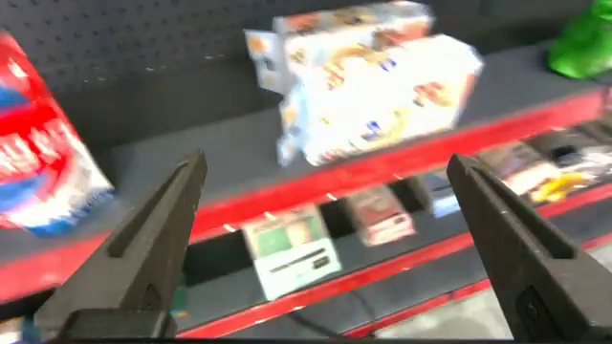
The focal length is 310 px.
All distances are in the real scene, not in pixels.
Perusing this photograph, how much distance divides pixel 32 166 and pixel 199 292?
17.83 inches

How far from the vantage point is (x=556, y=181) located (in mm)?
810

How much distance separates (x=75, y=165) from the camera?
0.321 meters

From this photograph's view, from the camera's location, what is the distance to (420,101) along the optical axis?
0.365 m

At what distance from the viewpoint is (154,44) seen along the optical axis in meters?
0.482

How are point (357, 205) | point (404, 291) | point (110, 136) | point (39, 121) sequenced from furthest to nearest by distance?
point (404, 291) → point (357, 205) → point (110, 136) → point (39, 121)

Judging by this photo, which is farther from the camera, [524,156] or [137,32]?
[524,156]

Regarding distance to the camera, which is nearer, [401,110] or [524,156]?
[401,110]

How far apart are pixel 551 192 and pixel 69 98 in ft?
3.565

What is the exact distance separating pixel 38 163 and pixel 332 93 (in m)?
0.294

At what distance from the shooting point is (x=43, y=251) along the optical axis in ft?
1.075

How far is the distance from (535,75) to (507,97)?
0.289 ft

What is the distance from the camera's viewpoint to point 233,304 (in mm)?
644

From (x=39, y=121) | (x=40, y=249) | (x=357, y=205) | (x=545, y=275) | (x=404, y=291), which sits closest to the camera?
(x=545, y=275)

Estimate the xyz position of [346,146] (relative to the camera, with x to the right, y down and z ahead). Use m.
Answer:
(0.050, -0.037, 0.379)

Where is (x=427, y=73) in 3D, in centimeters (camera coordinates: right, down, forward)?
(13.5, -11.5, 34.3)

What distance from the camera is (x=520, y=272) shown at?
0.279ft

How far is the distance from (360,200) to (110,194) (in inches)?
21.25

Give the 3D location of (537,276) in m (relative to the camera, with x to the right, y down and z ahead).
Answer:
(0.058, 0.025, 0.078)

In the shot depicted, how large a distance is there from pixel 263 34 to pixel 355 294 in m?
0.854

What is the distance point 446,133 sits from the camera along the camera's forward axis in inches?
16.39

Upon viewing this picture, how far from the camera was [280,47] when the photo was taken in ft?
1.348

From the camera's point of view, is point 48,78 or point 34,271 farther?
point 48,78
